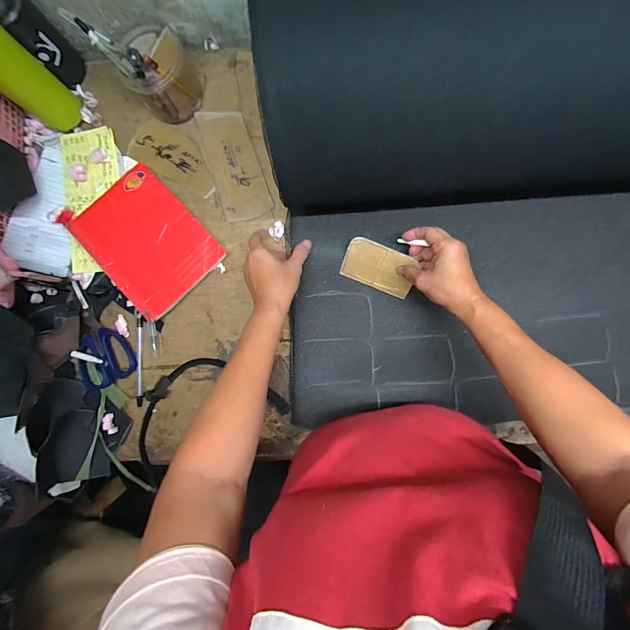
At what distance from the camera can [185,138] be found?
48.7 centimetres

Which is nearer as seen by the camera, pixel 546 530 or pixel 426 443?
pixel 546 530

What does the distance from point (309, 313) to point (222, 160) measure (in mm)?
263

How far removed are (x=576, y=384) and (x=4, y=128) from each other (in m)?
0.759

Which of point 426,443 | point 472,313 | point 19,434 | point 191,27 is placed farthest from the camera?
point 191,27

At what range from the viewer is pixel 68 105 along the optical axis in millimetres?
478

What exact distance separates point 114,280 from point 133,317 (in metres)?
0.058

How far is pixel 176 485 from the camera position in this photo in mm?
279

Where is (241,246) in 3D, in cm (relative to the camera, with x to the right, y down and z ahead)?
(-11.0, -10.2, 47.9)

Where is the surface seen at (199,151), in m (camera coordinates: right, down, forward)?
(-0.174, -0.246, 0.485)

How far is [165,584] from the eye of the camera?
0.201m

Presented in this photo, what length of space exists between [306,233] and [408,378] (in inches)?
9.73

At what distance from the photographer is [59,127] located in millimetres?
480

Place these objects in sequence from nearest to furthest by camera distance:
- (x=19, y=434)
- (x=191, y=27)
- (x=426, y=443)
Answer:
1. (x=426, y=443)
2. (x=19, y=434)
3. (x=191, y=27)

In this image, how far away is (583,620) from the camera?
0.144 metres

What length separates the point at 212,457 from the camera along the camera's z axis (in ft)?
0.961

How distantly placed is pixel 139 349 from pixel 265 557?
1.212 feet

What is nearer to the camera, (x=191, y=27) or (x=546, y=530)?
(x=546, y=530)

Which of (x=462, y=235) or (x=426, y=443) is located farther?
(x=462, y=235)

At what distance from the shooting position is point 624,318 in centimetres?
44.0

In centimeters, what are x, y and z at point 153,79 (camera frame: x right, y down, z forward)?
(-20.4, -29.9, 40.7)

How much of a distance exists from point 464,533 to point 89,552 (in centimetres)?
72.5

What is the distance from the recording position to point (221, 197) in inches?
18.87
